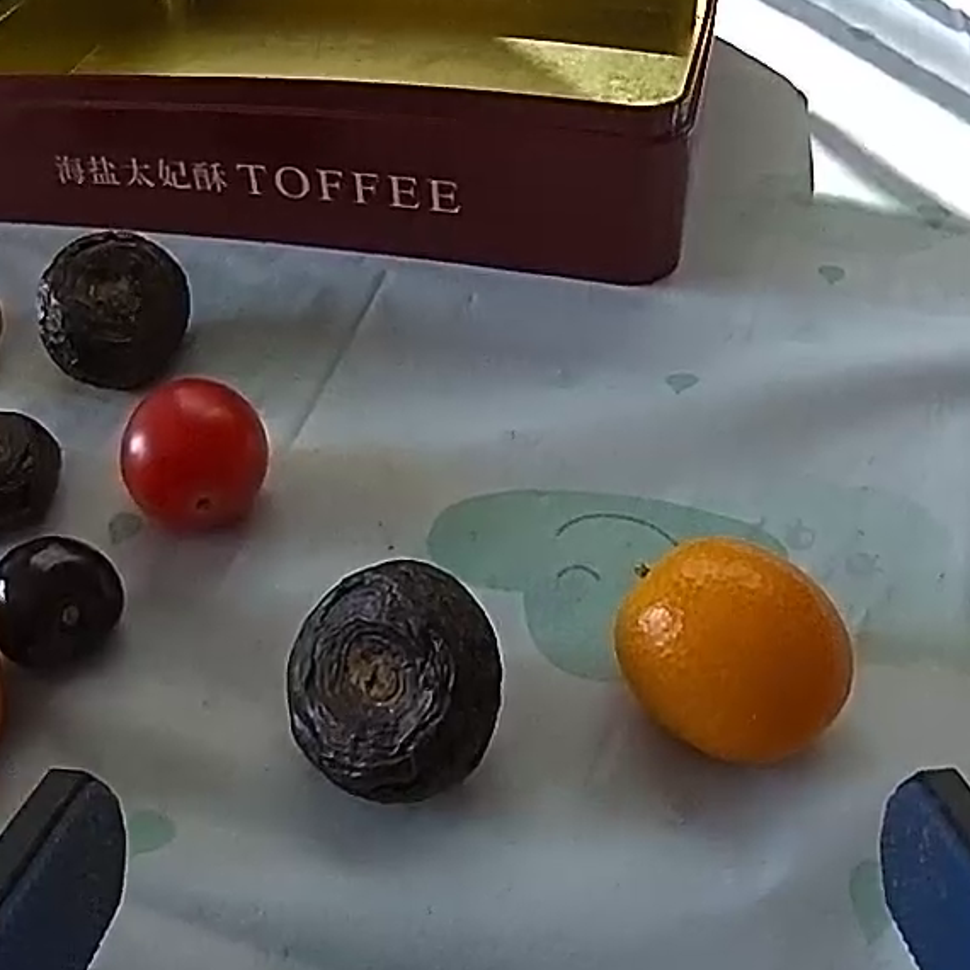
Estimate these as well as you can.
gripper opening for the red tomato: 0.030 m
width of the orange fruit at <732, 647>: 0.039 m
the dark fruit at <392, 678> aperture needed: 0.036 m
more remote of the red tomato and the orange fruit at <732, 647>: The red tomato
